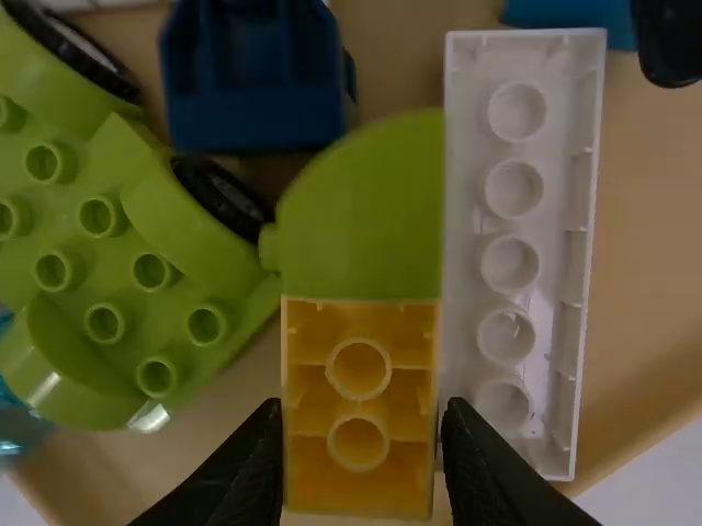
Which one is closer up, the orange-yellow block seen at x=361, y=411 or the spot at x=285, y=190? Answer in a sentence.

Between the orange-yellow block seen at x=361, y=411 and the spot at x=285, y=190, the lens is nearest to the orange-yellow block seen at x=361, y=411.

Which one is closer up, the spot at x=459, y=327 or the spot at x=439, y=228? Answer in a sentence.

Between the spot at x=459, y=327 and the spot at x=439, y=228, the lens is nearest to the spot at x=439, y=228.

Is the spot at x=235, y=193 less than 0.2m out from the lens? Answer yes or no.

yes

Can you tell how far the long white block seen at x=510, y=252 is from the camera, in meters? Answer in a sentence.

From the lens, the long white block seen at x=510, y=252 is about 0.094m away.

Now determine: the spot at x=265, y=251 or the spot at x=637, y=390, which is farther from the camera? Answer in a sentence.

Depth comparison of the spot at x=265, y=251 and the spot at x=637, y=390: the farther is the spot at x=637, y=390.

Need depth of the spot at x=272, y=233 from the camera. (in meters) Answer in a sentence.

The spot at x=272, y=233 appears at a camera distance of 0.082m.

